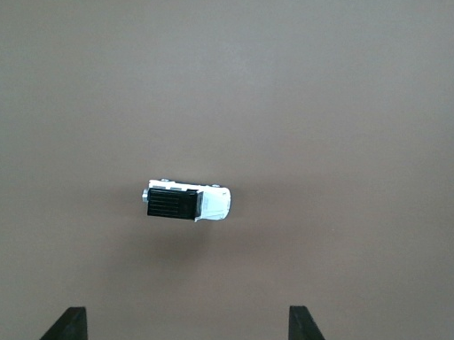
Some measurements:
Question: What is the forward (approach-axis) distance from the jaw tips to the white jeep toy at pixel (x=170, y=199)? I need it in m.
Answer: 0.337 m

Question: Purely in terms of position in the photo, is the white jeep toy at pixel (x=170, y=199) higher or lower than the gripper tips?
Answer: higher

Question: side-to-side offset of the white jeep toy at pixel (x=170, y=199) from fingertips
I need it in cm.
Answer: left by 4.8 cm

